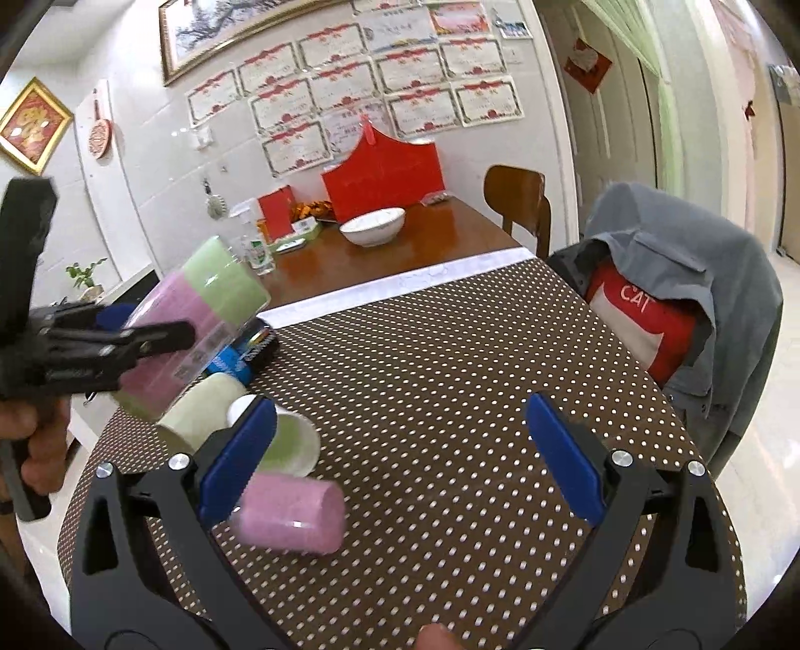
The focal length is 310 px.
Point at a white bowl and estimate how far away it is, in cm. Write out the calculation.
Location: (373, 229)
Opposite edges: (345, 236), (404, 220)
Size in the image = √((404 − 345)² + (236 − 220)²) = 61 px
True size ≈ 14.9 cm
Depth = focal length × true size ÷ size in the image = 310 × 14.9 ÷ 61 = 75.7 cm
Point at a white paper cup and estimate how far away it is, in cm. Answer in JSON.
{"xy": [293, 452], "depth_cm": 24.2}
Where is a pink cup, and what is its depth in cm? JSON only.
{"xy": [284, 513], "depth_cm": 15.7}
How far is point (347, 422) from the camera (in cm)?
28.8
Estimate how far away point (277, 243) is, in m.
1.027
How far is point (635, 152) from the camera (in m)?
1.367
